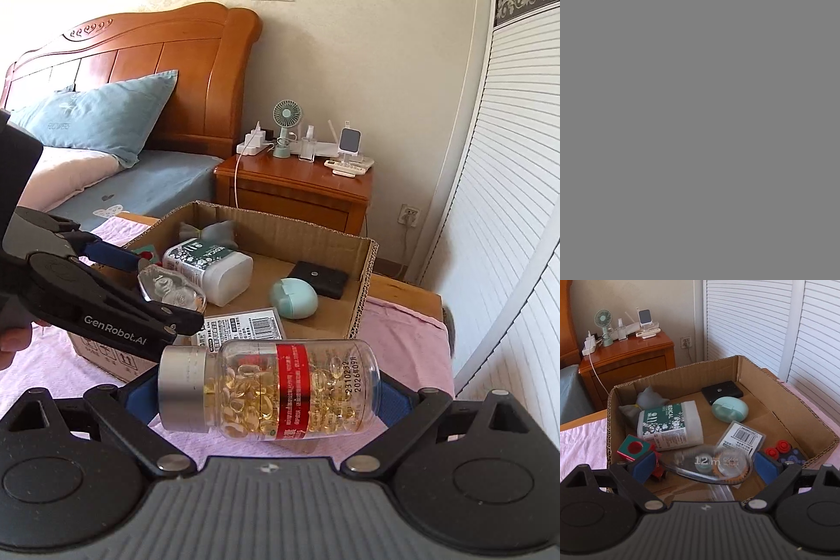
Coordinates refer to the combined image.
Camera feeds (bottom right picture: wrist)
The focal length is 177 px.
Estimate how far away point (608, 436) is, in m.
0.191
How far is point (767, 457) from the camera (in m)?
0.124
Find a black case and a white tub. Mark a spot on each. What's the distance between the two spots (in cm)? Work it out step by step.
Black case: at (722, 392), depth ≈ 32.7 cm
White tub: at (672, 427), depth ≈ 21.3 cm
Difference in the image plane ≈ 9.1 cm
Depth difference = 32.7 - 21.3 = 11.4 cm
Distance = sqrt(difference in the image plane^2 + depth difference^2) = sqrt(9.1^2 + 11.4^2) = 14.6 cm
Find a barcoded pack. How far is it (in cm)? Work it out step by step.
Location: (741, 439)
Edge pixels: (724, 432), (759, 448)
Span in the image = sqrt((759 - 724)^2 + (448 - 432)^2) = 38 px
Physical span ≈ 5.3 cm
Distance from the camera = focal length * physical span / span in the image = 177 * 5.3 / 38 = 24.7 cm
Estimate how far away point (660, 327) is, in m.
1.073
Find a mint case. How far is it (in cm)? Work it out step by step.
Location: (730, 408)
Edge pixels: (711, 409), (748, 409)
Span in the image = 748 - 711 = 37 px
Physical span ≈ 5.9 cm
Distance from the camera = focal length * physical span / span in the image = 177 * 5.9 / 37 = 28.2 cm
